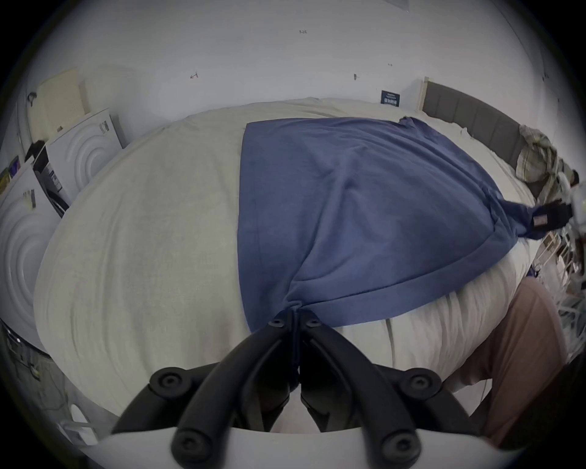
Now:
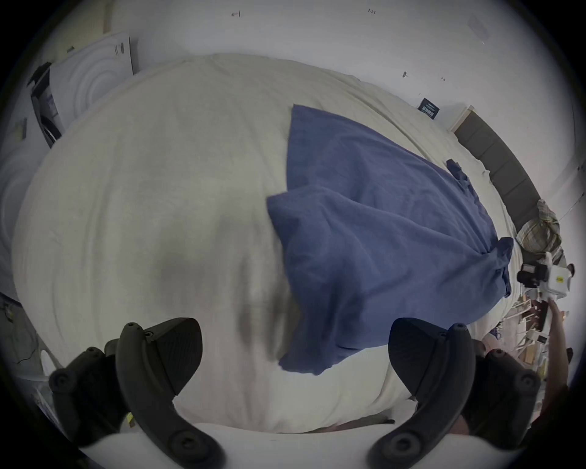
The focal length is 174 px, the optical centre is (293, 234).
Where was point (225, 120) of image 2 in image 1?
[199, 162]
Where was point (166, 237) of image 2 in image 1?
[159, 247]
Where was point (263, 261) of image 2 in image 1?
[231, 245]
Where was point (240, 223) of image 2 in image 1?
[212, 223]
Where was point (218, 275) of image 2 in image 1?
[196, 263]
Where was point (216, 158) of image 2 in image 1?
[193, 188]
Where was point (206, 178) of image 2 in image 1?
[187, 202]
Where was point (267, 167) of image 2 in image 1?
[232, 183]
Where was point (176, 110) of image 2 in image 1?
[162, 166]
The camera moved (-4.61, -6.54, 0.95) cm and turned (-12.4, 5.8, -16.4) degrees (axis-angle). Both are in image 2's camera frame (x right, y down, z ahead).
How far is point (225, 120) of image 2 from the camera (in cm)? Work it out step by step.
Match in image 1: (199, 162)
Lens distortion: too large to triangulate
Depth ≈ 20.6 cm
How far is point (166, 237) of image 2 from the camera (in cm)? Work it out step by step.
Match in image 1: (159, 247)
Lens distortion: too large to triangulate
Depth ≈ 12.8 cm
